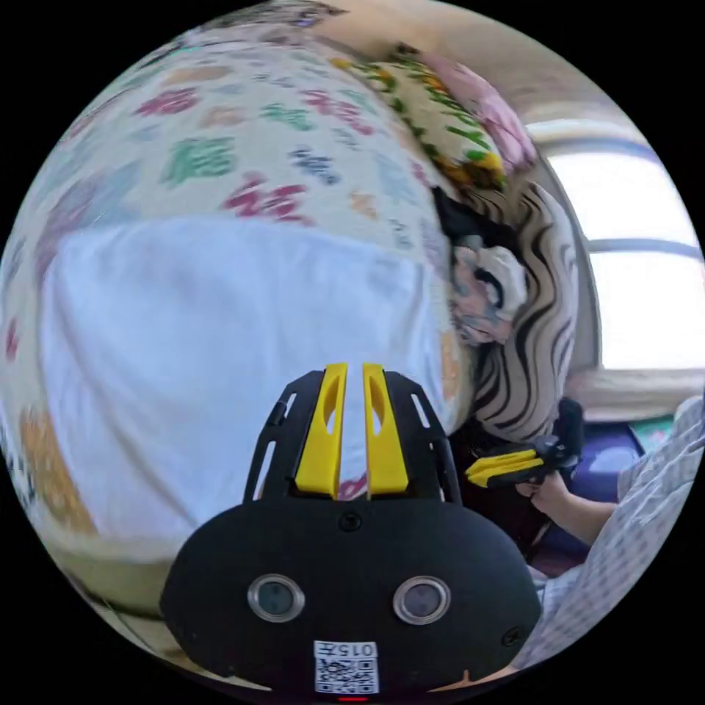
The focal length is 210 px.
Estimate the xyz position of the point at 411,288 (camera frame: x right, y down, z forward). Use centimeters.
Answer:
(10.2, -12.9, 36.2)

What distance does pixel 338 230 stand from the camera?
0.259 meters

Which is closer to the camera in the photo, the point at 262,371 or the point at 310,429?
the point at 310,429

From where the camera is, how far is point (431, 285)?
41.3cm

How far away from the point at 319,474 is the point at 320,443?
13 millimetres

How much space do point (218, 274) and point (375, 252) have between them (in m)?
0.232

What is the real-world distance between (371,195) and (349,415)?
373 mm

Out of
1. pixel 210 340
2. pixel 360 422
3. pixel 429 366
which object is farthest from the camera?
pixel 429 366

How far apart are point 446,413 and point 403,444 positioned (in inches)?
16.32

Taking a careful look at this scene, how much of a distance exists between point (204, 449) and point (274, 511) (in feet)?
0.570

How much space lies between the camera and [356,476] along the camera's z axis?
26.5cm

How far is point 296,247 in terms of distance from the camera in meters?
0.219

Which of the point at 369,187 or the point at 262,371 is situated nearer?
the point at 262,371

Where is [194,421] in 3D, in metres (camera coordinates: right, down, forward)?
(-0.152, 0.060, 0.154)

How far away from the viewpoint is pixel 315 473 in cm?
6.3

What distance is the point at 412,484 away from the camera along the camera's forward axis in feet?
0.197

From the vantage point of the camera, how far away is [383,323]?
31.2cm

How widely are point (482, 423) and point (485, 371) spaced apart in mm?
155

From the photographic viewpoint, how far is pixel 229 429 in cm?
17.5

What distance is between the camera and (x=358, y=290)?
0.279 metres

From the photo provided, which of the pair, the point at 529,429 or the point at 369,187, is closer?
the point at 369,187

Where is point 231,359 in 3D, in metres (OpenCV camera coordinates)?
(-0.121, 0.001, 0.178)

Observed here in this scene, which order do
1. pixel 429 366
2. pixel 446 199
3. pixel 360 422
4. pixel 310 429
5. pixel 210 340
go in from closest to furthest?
pixel 310 429
pixel 210 340
pixel 360 422
pixel 429 366
pixel 446 199
